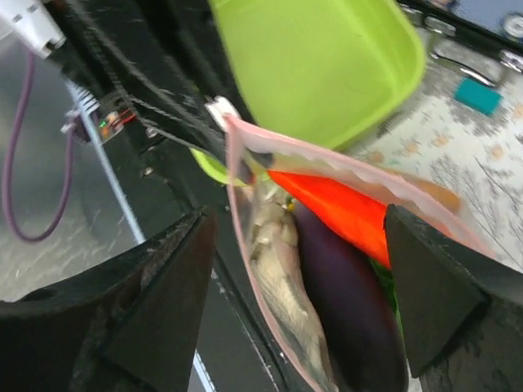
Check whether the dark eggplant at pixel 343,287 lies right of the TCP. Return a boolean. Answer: True
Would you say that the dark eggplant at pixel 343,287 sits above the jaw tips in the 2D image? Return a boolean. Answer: False.
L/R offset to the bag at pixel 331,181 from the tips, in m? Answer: 0.016 m to the right.
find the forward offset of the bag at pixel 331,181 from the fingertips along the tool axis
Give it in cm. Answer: 5.8 cm.
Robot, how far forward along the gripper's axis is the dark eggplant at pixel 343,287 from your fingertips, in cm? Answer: 1.7 cm.
